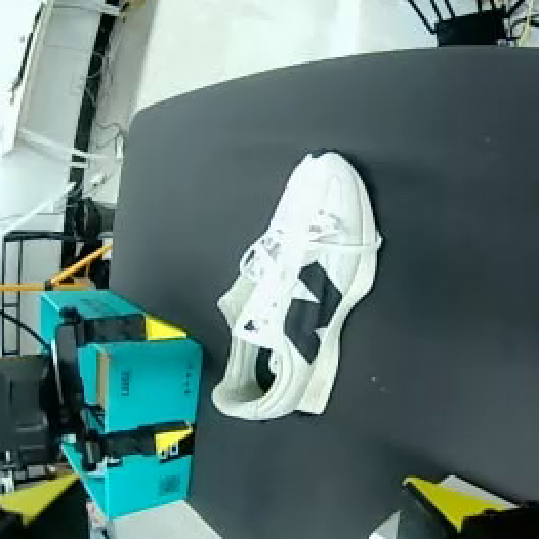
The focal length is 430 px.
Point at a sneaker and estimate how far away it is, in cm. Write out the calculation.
Location: (312, 267)
Edges: (247, 418), (346, 162)
Span in pixels = √((346 − 247)² + (418 − 162)²) = 274 px
Physical span ≈ 27.6 cm
Distance = focal length × physical span ÷ span in pixels = 430 × 27.6 ÷ 274 = 43.3 cm
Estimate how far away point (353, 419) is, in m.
0.450
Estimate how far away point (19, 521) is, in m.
0.072
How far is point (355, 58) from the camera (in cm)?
40.4
